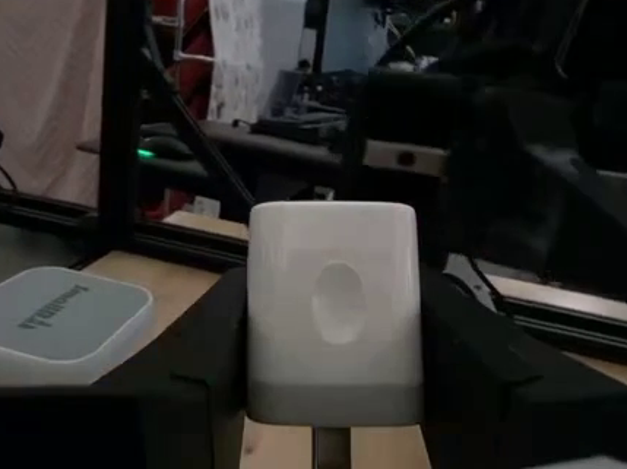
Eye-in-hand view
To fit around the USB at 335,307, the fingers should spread 3.1 cm.
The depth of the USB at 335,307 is 8.2 cm.
